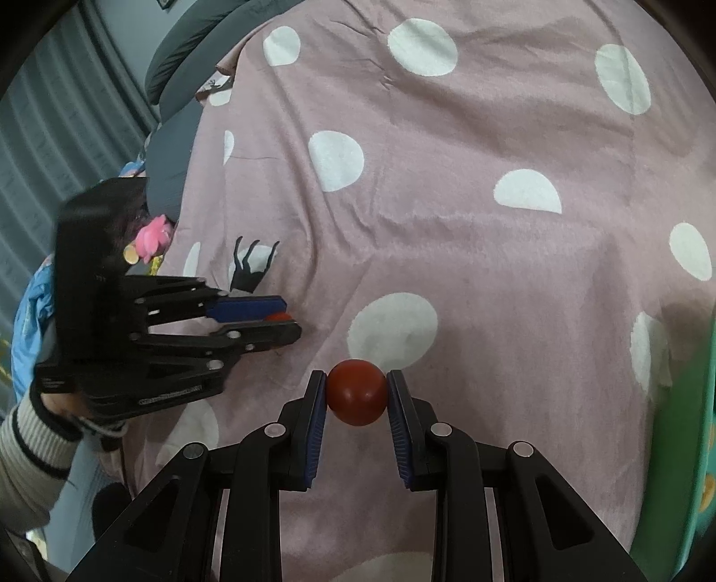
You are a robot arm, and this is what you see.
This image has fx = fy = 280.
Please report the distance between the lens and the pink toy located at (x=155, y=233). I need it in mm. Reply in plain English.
I'd say 552 millimeters.

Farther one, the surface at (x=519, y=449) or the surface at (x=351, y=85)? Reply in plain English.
The surface at (x=351, y=85) lies farther out.

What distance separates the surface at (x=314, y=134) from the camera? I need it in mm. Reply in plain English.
Around 250 millimeters.

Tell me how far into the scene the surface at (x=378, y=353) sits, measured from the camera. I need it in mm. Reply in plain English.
It's roughly 194 millimeters from the lens.

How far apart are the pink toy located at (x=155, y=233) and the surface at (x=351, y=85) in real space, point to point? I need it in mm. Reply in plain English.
About 606 millimeters, straight-line.

